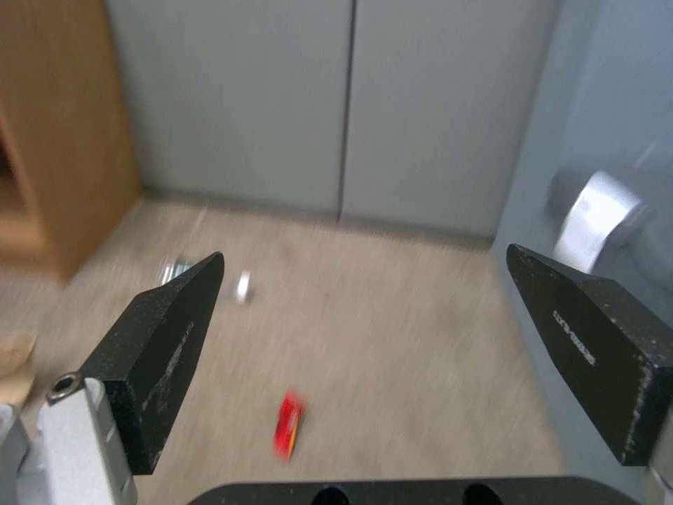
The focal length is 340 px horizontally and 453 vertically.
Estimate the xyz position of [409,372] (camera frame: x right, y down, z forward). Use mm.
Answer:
(133, 165, 626)

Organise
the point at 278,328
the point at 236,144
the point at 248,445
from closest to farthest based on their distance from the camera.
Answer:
the point at 248,445
the point at 278,328
the point at 236,144

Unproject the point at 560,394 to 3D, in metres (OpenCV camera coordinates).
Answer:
(0.371, 0.176, 0.559)

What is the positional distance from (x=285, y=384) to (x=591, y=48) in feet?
2.143

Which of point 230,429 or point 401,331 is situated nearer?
point 230,429

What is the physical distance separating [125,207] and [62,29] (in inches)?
13.01

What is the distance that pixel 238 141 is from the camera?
2.852 ft

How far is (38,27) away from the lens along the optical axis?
0.607 m

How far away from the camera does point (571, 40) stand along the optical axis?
597 millimetres

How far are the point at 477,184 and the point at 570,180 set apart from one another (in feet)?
1.155

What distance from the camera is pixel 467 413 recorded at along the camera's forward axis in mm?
578

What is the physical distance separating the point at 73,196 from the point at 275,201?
0.448m

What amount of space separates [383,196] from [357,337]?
34.1cm

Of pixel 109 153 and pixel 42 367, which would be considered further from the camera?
pixel 109 153

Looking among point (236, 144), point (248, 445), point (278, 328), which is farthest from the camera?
point (236, 144)

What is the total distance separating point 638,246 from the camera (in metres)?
0.383

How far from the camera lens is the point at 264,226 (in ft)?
2.932

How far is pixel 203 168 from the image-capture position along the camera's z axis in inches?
35.90

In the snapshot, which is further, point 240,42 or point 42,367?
point 240,42

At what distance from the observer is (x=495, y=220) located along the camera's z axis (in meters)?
0.895

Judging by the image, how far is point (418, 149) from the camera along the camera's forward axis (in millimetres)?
838

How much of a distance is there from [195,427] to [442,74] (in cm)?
69.6

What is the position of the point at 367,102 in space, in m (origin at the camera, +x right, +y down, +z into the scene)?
(0.072, -0.264, 0.795)
